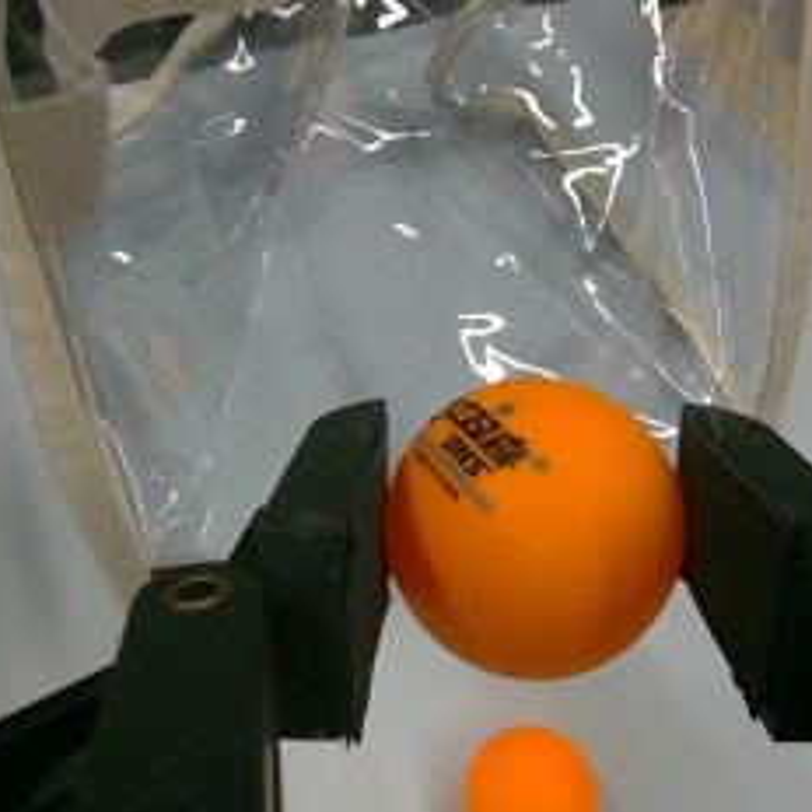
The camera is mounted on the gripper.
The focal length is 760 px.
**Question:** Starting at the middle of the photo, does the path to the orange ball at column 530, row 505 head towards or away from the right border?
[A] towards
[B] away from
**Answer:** [A] towards

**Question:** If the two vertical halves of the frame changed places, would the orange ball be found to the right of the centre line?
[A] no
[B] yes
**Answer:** [A] no

